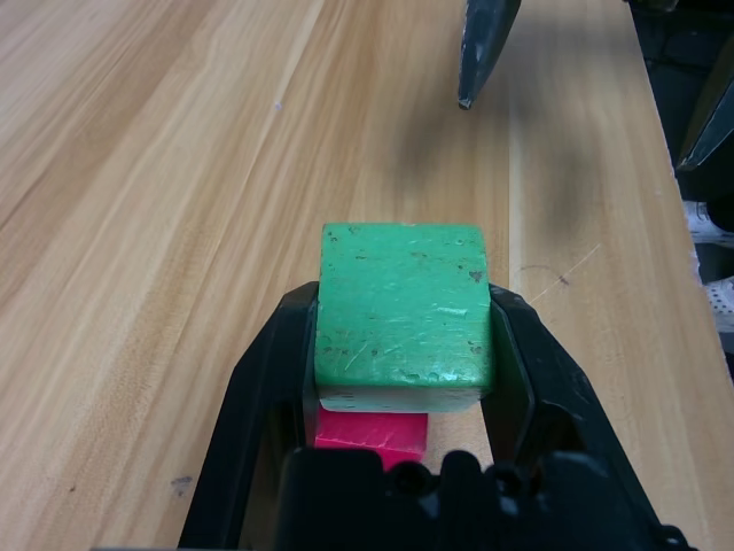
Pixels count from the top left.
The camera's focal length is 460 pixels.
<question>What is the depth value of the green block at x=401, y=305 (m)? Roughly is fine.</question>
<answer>Looks like 0.10 meters.</answer>
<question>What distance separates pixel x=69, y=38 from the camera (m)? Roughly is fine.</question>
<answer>Somewhere near 0.31 meters.</answer>
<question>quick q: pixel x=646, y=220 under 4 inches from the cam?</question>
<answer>no</answer>
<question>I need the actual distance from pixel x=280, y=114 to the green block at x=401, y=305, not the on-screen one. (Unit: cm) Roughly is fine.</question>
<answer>approx 20 centimeters</answer>
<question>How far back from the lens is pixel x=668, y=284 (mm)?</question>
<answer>Close to 206 millimeters.</answer>
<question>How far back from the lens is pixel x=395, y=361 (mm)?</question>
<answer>Its depth is about 96 millimeters.</answer>
